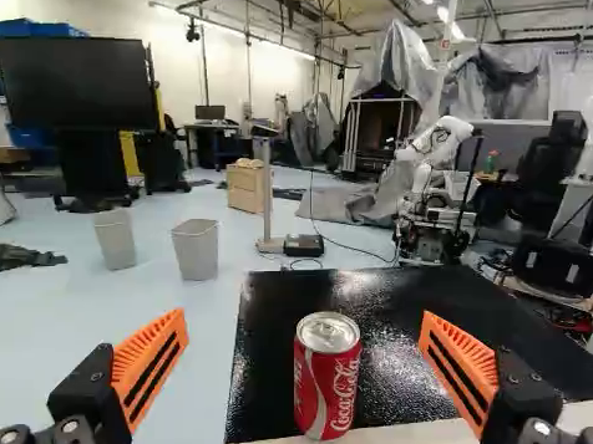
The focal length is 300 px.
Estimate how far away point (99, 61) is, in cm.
293.9
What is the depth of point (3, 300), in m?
1.84
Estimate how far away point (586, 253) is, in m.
1.28
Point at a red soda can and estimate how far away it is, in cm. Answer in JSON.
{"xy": [328, 382], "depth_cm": 24.6}
